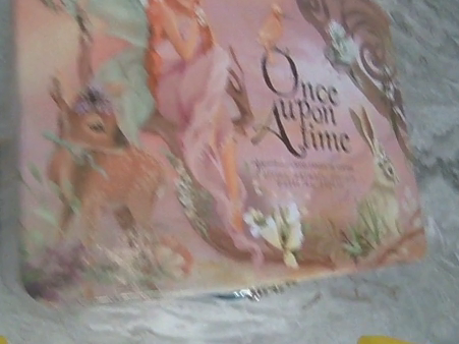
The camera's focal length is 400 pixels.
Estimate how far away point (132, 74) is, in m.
0.17
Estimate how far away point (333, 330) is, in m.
0.32
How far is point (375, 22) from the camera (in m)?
0.27
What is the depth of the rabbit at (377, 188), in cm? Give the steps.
Real size ≈ 7.0 cm
Edges: (374, 129), (380, 241)
Size in pixels = sqrt((380 - 374)^2 + (241 - 129)^2) = 112 px
Depth = focal length * real size / size in pixels = 400 * 7.0 / 112 = 25.0 cm
